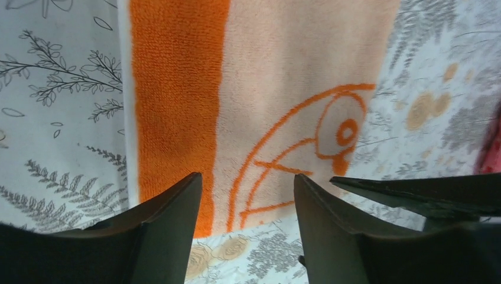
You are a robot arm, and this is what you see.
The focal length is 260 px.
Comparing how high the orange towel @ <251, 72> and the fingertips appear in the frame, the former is higher.
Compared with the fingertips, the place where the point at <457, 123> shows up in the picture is higher.
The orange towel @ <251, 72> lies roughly 7.1 centimeters from the fingertips.
